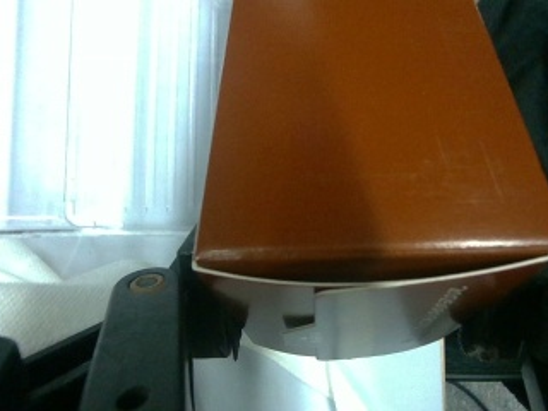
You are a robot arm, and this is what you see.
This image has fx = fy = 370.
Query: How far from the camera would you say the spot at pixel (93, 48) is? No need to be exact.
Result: 204 mm
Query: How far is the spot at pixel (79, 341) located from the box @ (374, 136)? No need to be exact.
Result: 69 mm
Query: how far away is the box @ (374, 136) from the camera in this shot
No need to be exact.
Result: 73 mm
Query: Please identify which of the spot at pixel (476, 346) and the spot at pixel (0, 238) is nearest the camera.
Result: The spot at pixel (476, 346)
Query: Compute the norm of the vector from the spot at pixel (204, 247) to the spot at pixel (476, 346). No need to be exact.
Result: 65 mm
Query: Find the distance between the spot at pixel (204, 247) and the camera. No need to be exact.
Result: 66 mm
